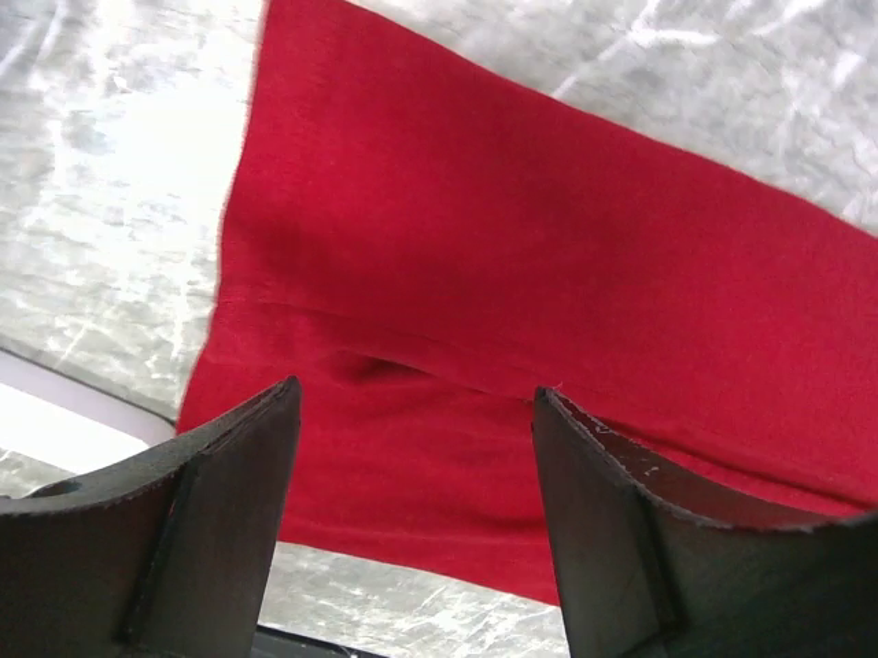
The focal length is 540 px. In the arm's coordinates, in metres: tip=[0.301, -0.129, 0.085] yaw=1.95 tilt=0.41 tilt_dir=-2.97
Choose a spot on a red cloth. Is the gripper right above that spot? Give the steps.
Red cloth: pixel (449, 243)
Where the gripper would land: (408, 295)
Gap right in the picture ≈ 0.015 m
Gap up in the picture ≈ 0.020 m
Picture right, in the arm's axes = (cos(yaw), sin(yaw)) = (cos(1.95), sin(1.95)) = (-0.370, 0.929)
Picture up, in the arm's axes = (-sin(yaw), cos(yaw)) = (-0.929, -0.370)
Move = gap right × picture right + gap up × picture up = 0.015 × (-0.370, 0.929) + 0.020 × (-0.929, -0.370) = (-0.024, 0.007) m
New position = tip + move = (0.301, -0.129) + (-0.024, 0.007) = (0.277, -0.122) m
Length of the move = √((-0.024)² + 0.007²) = 0.025 m
Lined up (within 0.02 m)? 0.025 ≥ 0.02, so no
